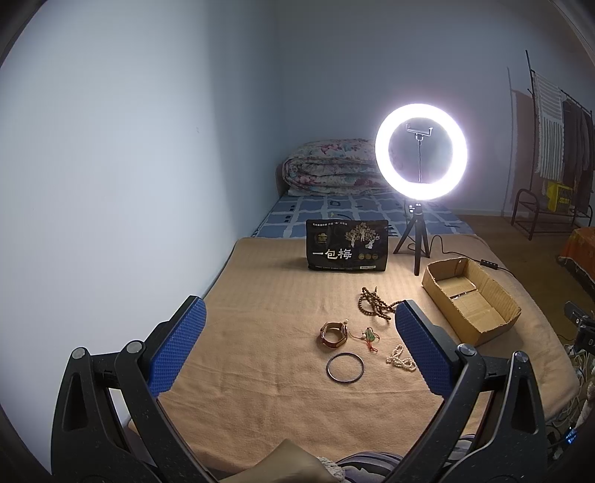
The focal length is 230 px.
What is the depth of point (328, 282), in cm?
62.1
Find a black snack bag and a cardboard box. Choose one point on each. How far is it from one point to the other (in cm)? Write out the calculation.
Black snack bag: at (346, 245), depth ≈ 64.6 cm
Cardboard box: at (480, 311), depth ≈ 41.5 cm
Gap in the image plane ≈ 35.7 cm
Depth gap = 64.6 − 41.5 = 23.1 cm
Distance = √(gap in the image plane² + depth gap²) = √(35.7² + 23.1²) = 42.5 cm
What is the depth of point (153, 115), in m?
0.382
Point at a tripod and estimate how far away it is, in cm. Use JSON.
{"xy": [418, 222], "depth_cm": 60.3}
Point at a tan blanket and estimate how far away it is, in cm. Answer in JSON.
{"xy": [253, 384], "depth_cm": 35.4}
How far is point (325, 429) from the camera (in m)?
0.265
